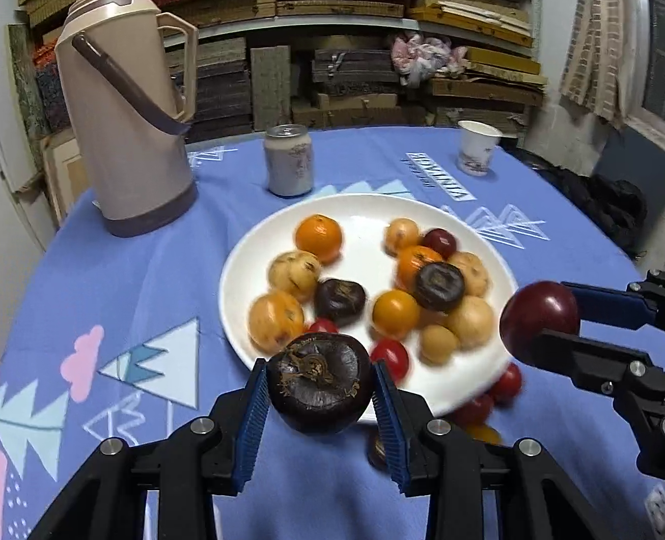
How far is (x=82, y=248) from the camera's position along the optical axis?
35.4 cm

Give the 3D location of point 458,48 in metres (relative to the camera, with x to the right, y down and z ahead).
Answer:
(0.593, -1.049, 1.113)

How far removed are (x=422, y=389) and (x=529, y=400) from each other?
9.8cm

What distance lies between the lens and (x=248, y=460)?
0.235 feet

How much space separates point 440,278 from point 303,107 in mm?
1358

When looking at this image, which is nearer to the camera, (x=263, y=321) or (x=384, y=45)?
(x=263, y=321)

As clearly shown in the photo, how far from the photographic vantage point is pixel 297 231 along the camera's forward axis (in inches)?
11.44

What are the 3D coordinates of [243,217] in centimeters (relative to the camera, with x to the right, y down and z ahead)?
(-11.4, -6.8, 38.8)

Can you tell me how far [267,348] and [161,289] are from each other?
0.161m

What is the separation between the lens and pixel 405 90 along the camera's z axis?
126.1 cm

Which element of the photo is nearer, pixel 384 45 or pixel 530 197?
pixel 530 197

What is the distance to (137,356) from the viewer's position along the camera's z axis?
233 mm

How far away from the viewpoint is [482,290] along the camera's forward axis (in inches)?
9.83

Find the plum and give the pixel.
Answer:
(539,321)

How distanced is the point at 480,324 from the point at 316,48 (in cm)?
135.3

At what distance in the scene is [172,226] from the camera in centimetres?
38.6

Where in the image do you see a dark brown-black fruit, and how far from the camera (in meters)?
(319,382), 0.104 meters

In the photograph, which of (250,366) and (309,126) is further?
(309,126)

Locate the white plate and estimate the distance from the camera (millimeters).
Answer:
[361,206], 352 millimeters

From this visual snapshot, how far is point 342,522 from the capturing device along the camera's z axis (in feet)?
0.482
